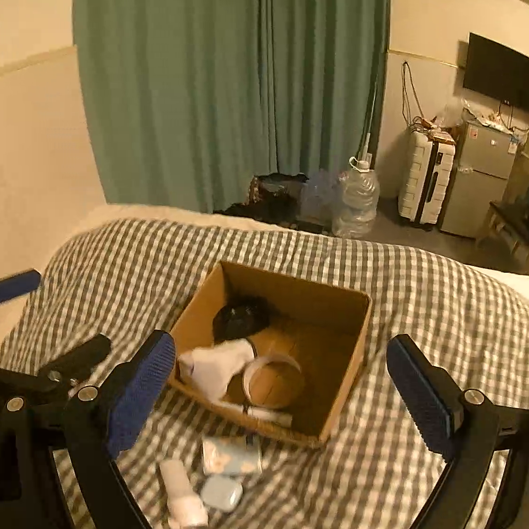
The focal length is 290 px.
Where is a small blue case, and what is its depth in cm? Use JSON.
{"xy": [220, 493], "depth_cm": 25.4}
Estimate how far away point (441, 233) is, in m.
1.79
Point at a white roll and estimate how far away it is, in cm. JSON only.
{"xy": [183, 493], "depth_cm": 23.5}
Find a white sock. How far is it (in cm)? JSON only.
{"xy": [216, 367], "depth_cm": 34.6}
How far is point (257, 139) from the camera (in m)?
2.11
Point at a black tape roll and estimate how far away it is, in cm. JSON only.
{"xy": [240, 317], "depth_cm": 41.2}
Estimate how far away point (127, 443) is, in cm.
6.3
